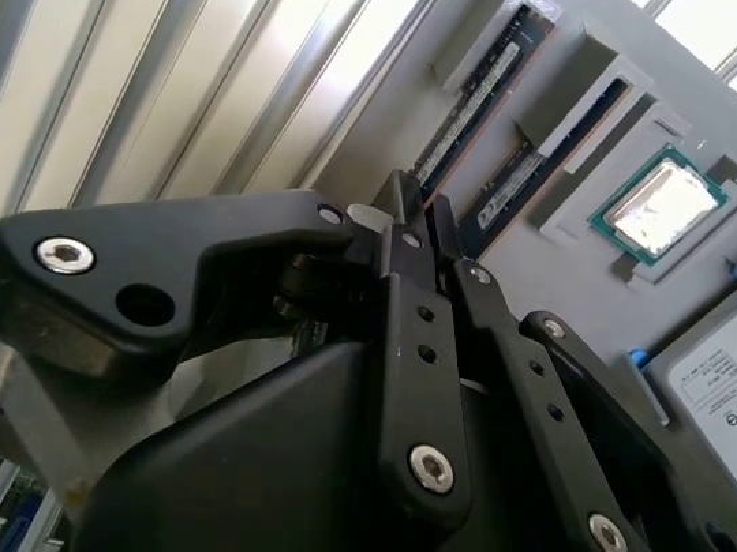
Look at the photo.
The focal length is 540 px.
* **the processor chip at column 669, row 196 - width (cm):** 3.6
